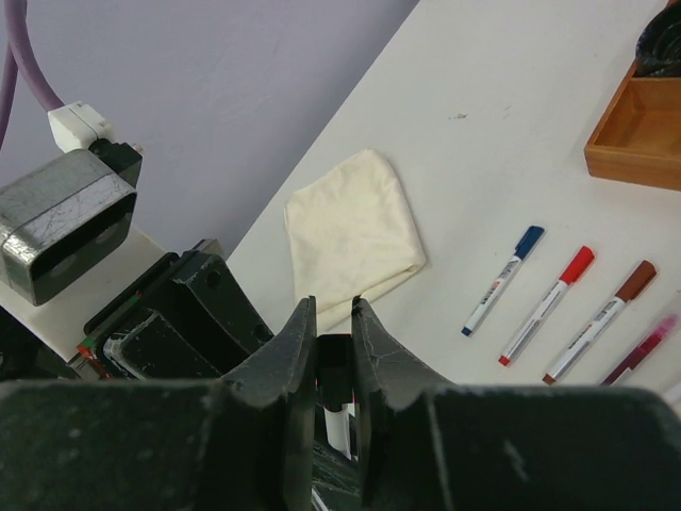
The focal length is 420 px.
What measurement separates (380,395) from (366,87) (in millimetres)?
762

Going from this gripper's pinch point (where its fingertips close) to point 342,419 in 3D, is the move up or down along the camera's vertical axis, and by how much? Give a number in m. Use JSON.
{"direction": "down", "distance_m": 0.048}

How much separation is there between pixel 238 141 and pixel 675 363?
2.238 feet

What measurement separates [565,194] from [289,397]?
46.4cm

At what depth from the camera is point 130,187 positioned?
0.446ft

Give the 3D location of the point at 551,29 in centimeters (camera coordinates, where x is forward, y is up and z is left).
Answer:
(56.2, 31.1, -28.9)

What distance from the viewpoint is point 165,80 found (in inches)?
25.15

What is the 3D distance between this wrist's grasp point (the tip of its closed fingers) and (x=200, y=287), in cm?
5.8

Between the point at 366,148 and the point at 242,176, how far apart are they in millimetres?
270

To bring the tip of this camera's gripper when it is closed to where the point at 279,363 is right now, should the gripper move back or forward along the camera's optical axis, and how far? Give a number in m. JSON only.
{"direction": "back", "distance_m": 0.062}

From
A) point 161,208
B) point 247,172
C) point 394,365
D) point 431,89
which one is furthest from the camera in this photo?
point 247,172

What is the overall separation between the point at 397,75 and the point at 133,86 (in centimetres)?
42.4

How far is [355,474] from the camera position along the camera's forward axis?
16.8 centimetres

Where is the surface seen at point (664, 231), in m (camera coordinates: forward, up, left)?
(0.374, 0.023, -0.295)

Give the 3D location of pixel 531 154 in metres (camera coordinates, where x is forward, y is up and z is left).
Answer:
(0.492, 0.121, -0.228)

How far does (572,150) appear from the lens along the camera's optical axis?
1.518ft

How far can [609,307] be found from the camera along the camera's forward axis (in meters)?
0.36

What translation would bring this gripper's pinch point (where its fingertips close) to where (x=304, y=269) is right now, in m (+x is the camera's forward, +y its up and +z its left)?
(0.453, -0.002, 0.050)

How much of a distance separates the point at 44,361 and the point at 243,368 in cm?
18.6

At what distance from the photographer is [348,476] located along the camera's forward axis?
0.552 ft

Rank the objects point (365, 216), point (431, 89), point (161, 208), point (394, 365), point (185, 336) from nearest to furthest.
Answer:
point (394, 365) → point (185, 336) → point (365, 216) → point (431, 89) → point (161, 208)

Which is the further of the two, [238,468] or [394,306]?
[394,306]

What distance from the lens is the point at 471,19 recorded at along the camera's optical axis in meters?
0.67

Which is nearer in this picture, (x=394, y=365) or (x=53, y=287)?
(x=394, y=365)

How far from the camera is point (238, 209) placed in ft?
2.64

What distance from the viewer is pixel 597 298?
0.38 meters

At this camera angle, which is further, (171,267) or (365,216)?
(365,216)
